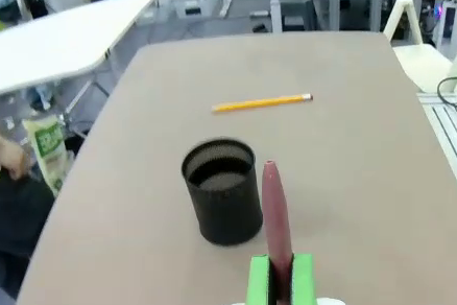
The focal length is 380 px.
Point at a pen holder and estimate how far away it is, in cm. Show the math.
Position in the image: (219, 169)
Edge pixels: (214, 140), (229, 245)
Apparent span = √((229 − 214)² + (245 − 140)²) = 106 px
Physical span ≈ 12.5 cm
Distance = focal length × physical span ÷ apparent span = 380 × 12.5 ÷ 106 = 44.8 cm
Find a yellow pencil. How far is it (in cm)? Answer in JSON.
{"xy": [289, 99], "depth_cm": 65.4}
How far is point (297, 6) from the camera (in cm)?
237.8
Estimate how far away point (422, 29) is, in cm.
240.1
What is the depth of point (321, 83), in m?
0.695
